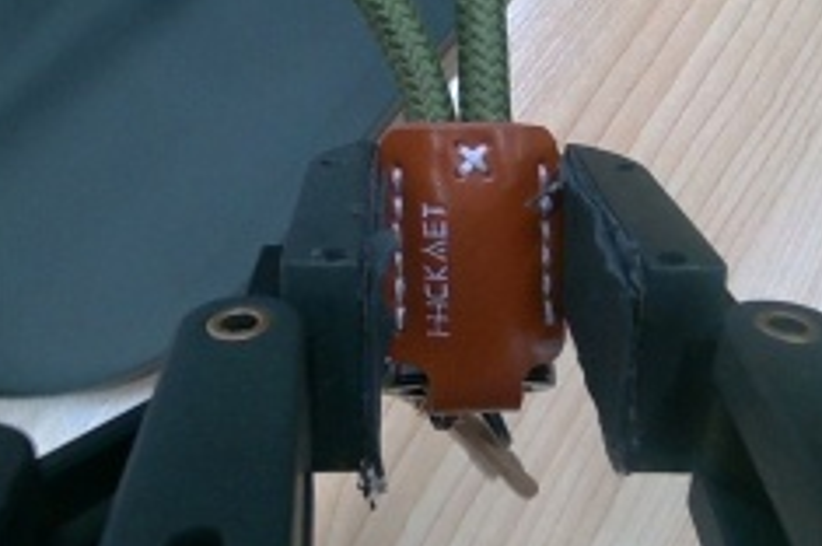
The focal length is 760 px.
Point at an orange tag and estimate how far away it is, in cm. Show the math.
Location: (470, 211)
Opposite edges: (467, 125), (479, 412)
Apparent span = √((479 - 467)² + (412 - 125)²) = 287 px
Actual span ≈ 3.8 cm
Depth = focal length × actual span / apparent span = 760 × 3.8 / 287 = 10.1 cm
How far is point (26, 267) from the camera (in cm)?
23.6
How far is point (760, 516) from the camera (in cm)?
7.2
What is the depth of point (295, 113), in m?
0.259
